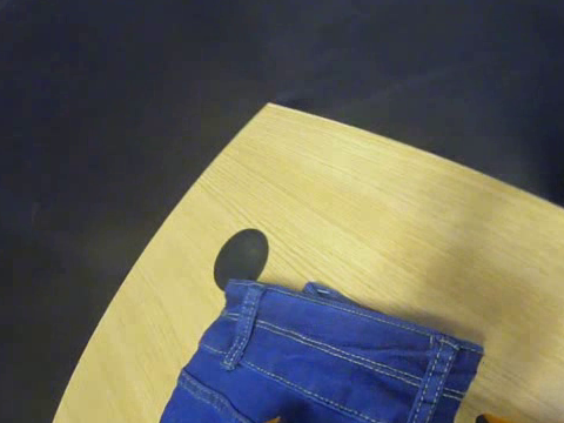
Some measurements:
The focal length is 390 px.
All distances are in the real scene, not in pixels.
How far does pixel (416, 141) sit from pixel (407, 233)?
Around 0.29 metres.

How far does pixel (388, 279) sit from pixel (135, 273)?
Around 0.28 metres.

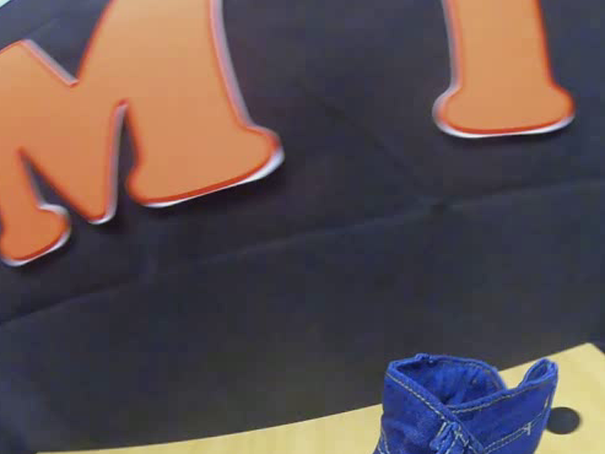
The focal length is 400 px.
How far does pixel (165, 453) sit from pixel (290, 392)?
Around 0.18 metres.

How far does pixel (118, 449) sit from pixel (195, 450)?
Around 0.13 metres.

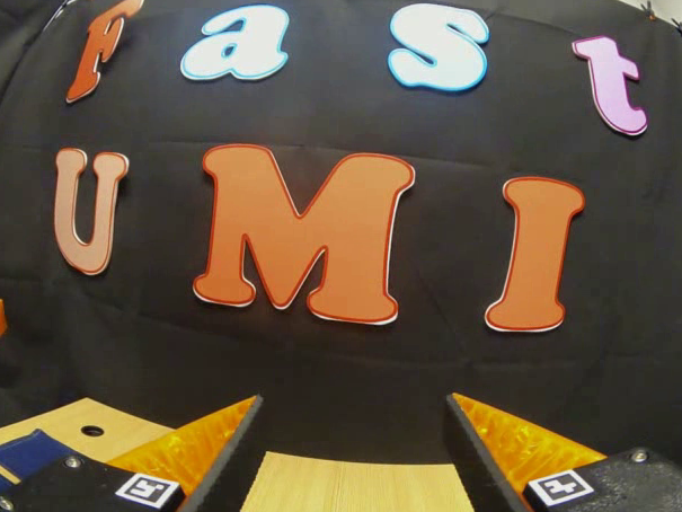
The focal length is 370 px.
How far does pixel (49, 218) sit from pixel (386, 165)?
Around 0.70 metres.

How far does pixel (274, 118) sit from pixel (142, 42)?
Around 0.42 metres.

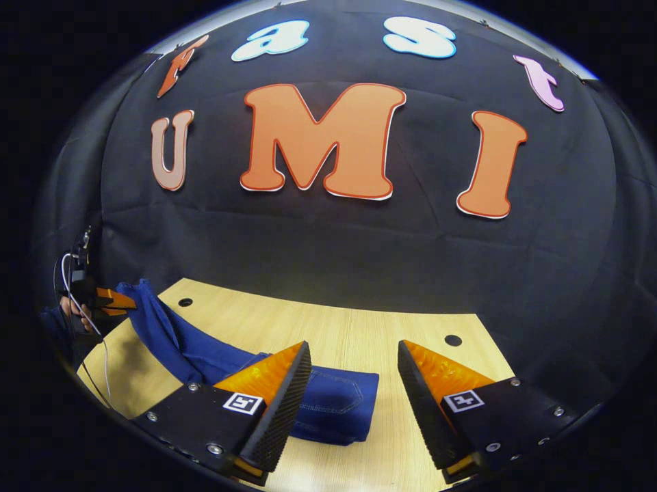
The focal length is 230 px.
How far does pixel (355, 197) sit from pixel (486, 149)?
Around 0.35 metres.

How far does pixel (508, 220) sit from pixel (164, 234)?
Around 1.16 metres.

